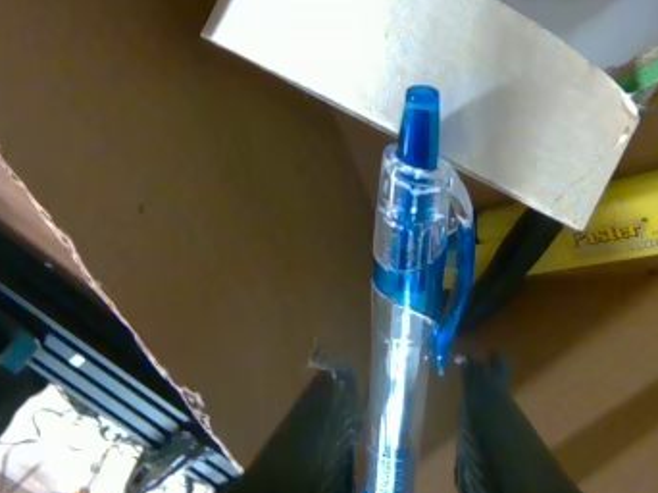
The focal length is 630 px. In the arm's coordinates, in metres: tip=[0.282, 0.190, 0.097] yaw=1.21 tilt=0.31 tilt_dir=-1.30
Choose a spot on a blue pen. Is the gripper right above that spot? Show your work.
Blue pen: at (424, 208)
Where the gripper would land: (502, 71)
Error right in the picture ~ 0.000 m
Error up in the picture ~ 0.026 m (measured parallel to the ground, though from here the point appears below the landing spot)
Picture right, in the arm's axes = (cos(yaw), sin(yaw)) = (cos(1.21), sin(1.21)) = (0.353, 0.936)
Picture up, in the arm's axes = (-sin(yaw), cos(yaw)) = (-0.936, 0.353)
Move = error right * picture right + error up * picture up = 0.000 * (0.353, 0.936) + 0.026 * (-0.936, 0.353) = (-0.024, 0.009) m
Goal = tip + move = (0.282, 0.190) + (-0.024, 0.009) = (0.258, 0.199) m
Distance to move = sqrt((-0.024)**2 + 0.009**2) = 0.026 m
Lined up (within 0.02 m)? 0.026 >= 0.02, so no
